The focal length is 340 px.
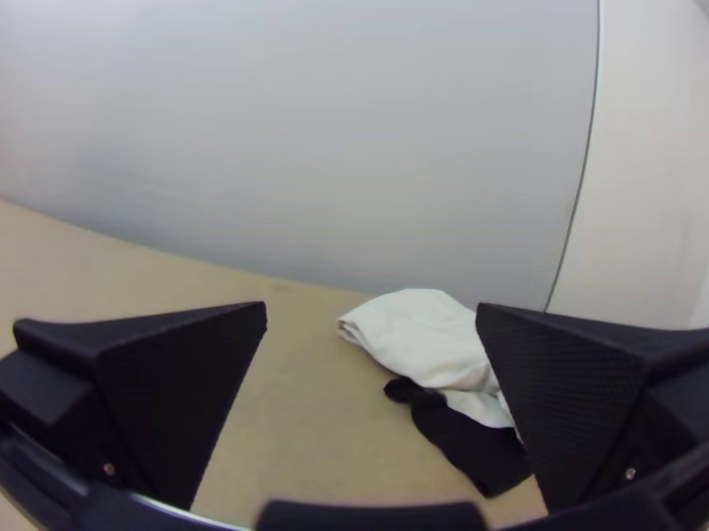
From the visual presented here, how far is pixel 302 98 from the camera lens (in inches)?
21.14

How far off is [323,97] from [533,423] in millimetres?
585

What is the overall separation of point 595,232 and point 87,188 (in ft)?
3.755

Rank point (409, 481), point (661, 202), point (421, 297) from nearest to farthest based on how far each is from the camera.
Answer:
point (409, 481) < point (421, 297) < point (661, 202)

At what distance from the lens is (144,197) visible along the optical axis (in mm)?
558

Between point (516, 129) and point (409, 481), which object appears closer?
point (409, 481)

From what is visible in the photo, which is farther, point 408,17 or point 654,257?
point 654,257

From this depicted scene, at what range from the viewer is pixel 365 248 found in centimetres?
63.6

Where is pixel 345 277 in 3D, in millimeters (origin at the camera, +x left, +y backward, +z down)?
(18, -648, 24)

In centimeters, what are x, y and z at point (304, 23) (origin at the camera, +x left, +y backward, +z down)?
(9.7, -48.9, -43.1)

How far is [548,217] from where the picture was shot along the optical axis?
66.3 centimetres

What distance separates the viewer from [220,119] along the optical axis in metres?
0.532

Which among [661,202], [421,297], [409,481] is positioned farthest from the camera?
[661,202]

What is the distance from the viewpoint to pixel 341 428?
267mm

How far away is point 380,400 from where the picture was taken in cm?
31.5

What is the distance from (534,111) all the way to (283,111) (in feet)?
1.671

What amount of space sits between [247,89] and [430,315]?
480 millimetres

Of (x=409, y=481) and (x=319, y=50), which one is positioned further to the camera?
(x=319, y=50)

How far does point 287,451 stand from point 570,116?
0.800m

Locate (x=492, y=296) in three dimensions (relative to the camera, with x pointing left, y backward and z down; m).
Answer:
(-0.304, -0.706, 0.074)

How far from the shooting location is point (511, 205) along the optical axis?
642mm

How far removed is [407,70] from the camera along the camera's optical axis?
1.763 feet

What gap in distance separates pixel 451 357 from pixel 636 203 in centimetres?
65.8
